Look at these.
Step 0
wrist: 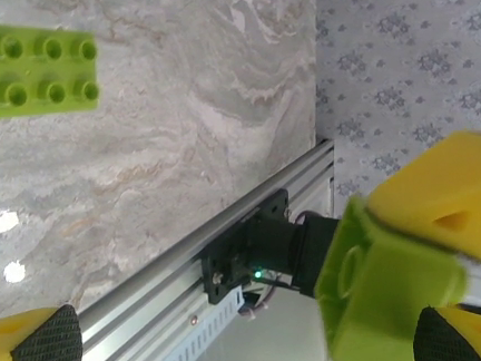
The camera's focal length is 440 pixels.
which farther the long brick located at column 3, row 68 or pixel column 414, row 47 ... Pixel column 414, row 47
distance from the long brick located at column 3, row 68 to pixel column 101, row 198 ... 20 centimeters
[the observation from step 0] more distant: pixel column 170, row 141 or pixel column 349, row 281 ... Pixel column 170, row 141
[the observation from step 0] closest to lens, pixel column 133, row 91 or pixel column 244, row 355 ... Pixel column 133, row 91
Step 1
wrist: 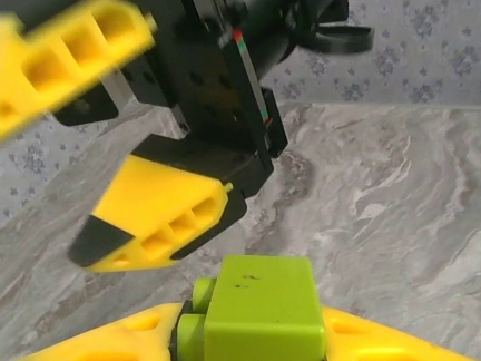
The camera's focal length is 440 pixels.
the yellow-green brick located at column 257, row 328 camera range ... 7 centimeters
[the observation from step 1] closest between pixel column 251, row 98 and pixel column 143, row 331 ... Pixel column 143, row 331
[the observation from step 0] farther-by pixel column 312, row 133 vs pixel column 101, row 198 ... 36 centimeters
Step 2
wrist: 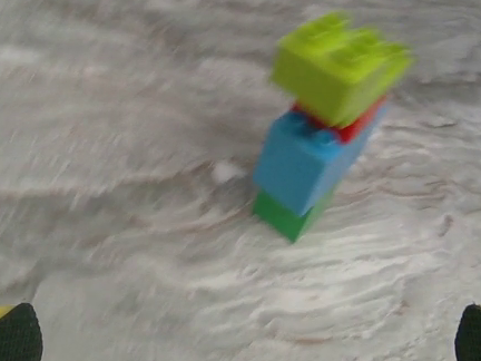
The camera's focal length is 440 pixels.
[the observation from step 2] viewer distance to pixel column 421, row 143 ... 35 centimeters
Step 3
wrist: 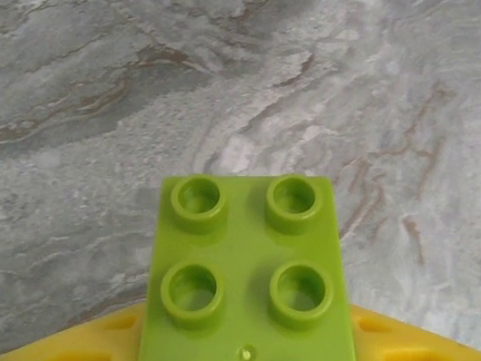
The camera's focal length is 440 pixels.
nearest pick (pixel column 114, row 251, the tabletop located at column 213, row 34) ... Pixel column 114, row 251
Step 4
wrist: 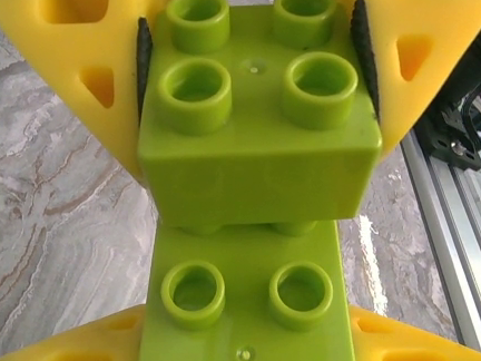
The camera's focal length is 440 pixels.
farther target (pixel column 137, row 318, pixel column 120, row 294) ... Pixel column 120, row 294
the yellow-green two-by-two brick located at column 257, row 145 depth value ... 6 centimeters
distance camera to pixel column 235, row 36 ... 7 centimeters
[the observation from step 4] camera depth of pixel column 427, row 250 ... 30 centimeters
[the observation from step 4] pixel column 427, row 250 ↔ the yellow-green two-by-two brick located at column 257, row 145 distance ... 28 centimeters
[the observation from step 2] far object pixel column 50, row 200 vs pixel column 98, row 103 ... Pixel column 98, row 103
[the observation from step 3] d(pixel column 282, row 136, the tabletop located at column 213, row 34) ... 9 centimeters
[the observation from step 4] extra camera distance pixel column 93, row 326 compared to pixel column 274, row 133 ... 2 centimeters
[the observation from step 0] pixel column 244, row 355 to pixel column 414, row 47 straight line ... 52 centimeters
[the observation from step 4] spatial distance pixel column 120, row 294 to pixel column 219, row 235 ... 12 centimeters
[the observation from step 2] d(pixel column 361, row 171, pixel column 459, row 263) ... 9 centimeters
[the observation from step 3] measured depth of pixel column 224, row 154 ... 22 centimeters
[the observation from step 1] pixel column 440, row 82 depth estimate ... 70 centimeters
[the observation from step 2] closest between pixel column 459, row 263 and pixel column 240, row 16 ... Pixel column 459, row 263
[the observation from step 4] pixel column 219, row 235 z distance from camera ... 8 centimeters
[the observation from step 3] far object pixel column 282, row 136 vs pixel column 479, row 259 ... Pixel column 282, row 136
